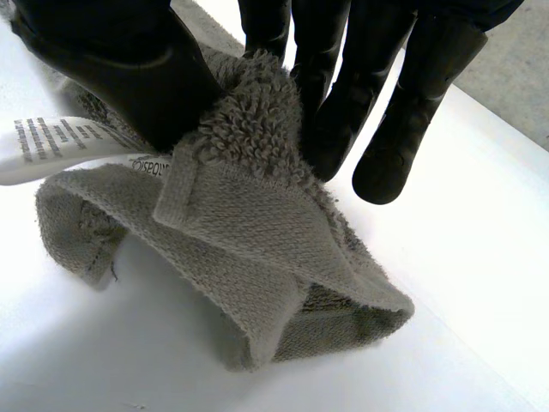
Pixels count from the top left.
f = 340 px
Which is closer to the camera if you compare point (507,194) and point (431,261)?
Point (431,261) is nearer.
How far is point (444,331) from where the picture was taken, in mm?
It's roughly 191 mm from the lens.
So is point (512,61) further from the camera than 1000 mm, would you say?
no
